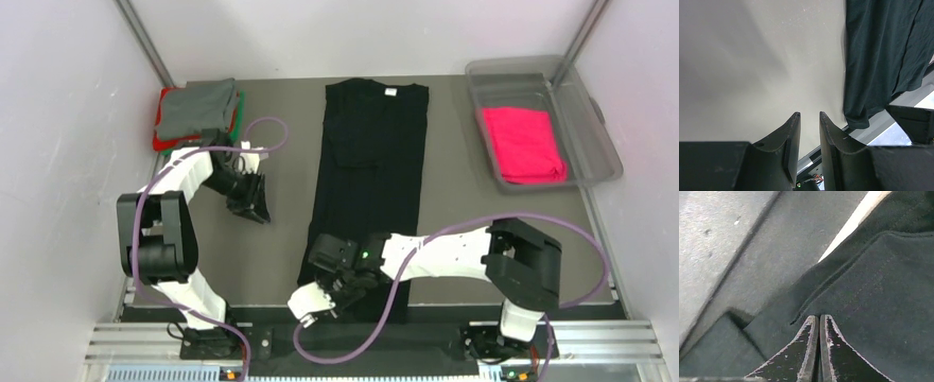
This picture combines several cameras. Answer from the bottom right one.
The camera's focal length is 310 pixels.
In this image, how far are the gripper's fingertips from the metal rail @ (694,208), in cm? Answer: 7.8 centimeters.
